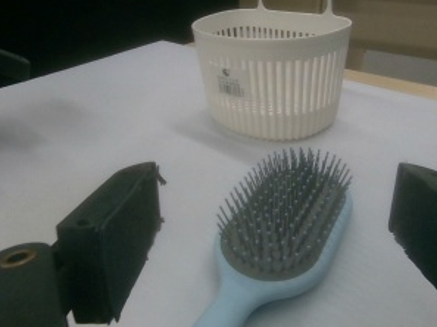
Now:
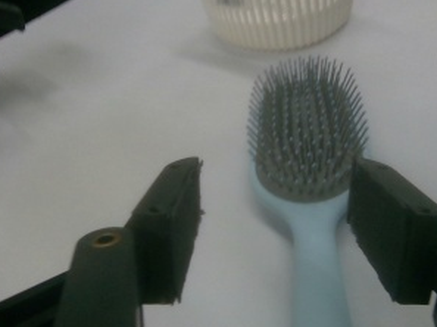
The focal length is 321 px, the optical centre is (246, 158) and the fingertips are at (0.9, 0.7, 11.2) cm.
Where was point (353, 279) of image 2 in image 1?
out of view
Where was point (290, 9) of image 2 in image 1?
[284, 106]
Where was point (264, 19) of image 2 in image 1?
[260, 111]
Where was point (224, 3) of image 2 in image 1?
[225, 92]
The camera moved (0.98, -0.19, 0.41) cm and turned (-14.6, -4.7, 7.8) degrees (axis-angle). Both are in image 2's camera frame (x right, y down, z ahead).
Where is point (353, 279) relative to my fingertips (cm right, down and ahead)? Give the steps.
In image 1: out of view, so can't triangulate
Estimated depth: about 15.7 cm
Right of the camera = (x - centre x) * depth / focal length = (353 - 246) * 15.7 / 321 = 5.2 cm
Down from the camera = (y - centre y) * depth / focal length = (279 - 158) * 15.7 / 321 = 5.9 cm
From the fingertips = (right, down, depth) - fingertips = (5.2, 5.9, 15.7) - (0.9, 0.7, 11.2) = (4.3, 5.2, 4.5) cm
Between the fingers? no
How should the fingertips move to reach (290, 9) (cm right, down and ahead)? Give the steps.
In image 1: (284, 106)
Lens distortion: small
Without the rotation = (284, 106) rotated by (14.6, 4.7, -7.8) degrees = (301, 8)
Shift in x = 301 - 290 = 11 px
Pixels from centre = 301 - 246 = 55 px
Depth = (focal length * move right - pixels from centre * move ahead) / shift = (321 * 0.98 - 55 * 0.41) / 11 = (314.58 - 22.55) / 11 = 292.03 / 11 = 26.5 cm
Right of the camera = (x - centre x) * depth / focal length = (290 - 246) * 26.5 / 321 = 3.6 cm
Down from the camera = (y - centre y) * depth / focal length = (9 - 158) * 26.5 / 321 = -12.3 cm
From the fingertips = (right, down, depth) - fingertips = (3.6, -12.3, 26.5) - (0.9, 0.7, 11.2) = (2.7, -13.0, 15.3) cm
Between the fingers? no
